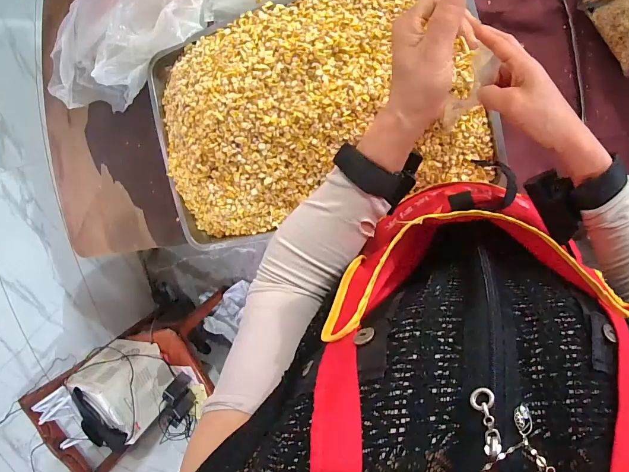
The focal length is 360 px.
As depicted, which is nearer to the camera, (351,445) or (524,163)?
(351,445)

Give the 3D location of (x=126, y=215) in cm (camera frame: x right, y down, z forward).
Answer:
(-43.7, -3.9, 75.8)

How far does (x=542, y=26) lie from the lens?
43.1cm

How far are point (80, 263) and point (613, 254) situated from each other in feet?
5.626

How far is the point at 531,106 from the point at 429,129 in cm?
26.9

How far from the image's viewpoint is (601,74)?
427mm

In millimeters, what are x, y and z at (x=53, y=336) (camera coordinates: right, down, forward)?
(-1100, 425, 1178)

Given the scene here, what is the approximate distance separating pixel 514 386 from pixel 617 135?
1.888ft

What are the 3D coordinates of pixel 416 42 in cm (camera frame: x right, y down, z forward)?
(7.0, -14.0, 23.0)

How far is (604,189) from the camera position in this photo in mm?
227

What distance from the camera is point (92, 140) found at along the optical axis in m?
0.744

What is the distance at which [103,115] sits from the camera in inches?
27.97

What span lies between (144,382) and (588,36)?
1.548 meters

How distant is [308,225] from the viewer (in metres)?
0.309

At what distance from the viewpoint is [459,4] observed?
0.650ft

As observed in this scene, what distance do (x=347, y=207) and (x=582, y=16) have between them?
1.841 feet

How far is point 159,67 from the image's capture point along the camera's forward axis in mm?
618

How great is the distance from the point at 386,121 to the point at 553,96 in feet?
0.474

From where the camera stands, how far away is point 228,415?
0.682ft
